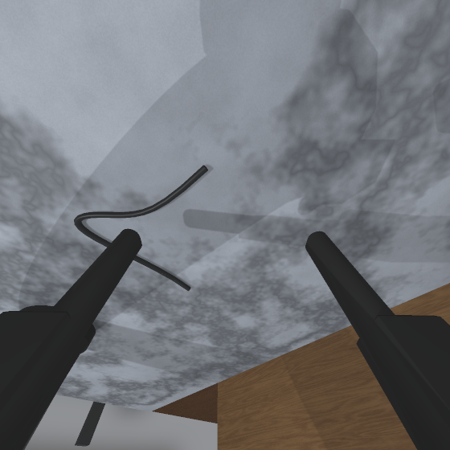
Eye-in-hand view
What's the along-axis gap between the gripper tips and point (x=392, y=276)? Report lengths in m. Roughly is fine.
around 0.04 meters
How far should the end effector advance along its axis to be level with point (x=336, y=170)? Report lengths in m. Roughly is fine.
around 0.04 meters
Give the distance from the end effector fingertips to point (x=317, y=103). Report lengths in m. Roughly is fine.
around 0.10 meters
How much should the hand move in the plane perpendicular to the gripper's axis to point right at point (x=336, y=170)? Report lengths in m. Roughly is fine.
right 0.08 meters / up 0.04 meters
